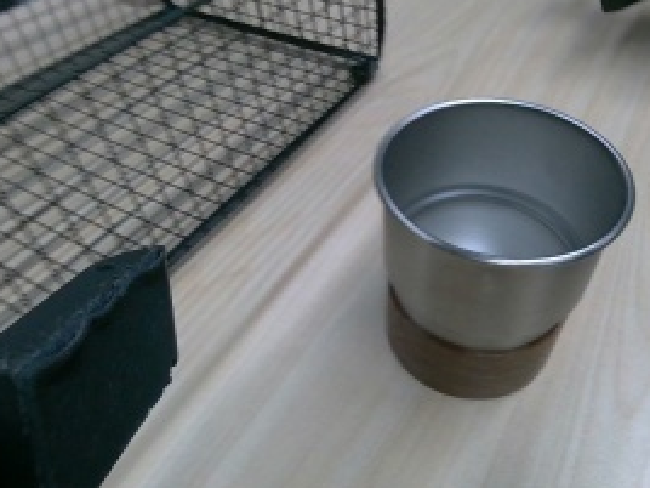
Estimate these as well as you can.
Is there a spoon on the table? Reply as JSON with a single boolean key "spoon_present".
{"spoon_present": false}
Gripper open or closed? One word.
Open
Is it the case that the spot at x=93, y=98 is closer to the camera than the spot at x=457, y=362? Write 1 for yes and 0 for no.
0
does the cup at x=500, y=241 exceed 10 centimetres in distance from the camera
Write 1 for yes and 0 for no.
1
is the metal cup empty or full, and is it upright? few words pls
empty and upright
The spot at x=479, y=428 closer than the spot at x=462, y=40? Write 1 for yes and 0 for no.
1
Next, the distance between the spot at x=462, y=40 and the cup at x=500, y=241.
~25.4 centimetres
